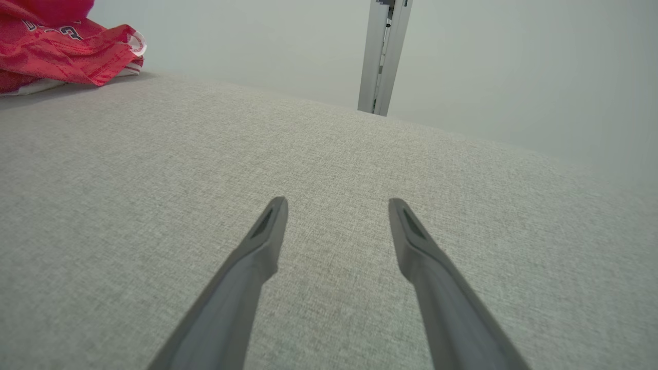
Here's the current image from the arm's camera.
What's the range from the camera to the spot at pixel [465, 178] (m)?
Around 0.212 m.
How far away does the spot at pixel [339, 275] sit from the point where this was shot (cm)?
Around 13.5 cm.
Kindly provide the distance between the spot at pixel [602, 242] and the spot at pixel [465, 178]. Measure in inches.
Around 3.9 in.
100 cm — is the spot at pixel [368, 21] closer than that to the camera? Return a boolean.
True
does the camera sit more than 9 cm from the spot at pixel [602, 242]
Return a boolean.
True
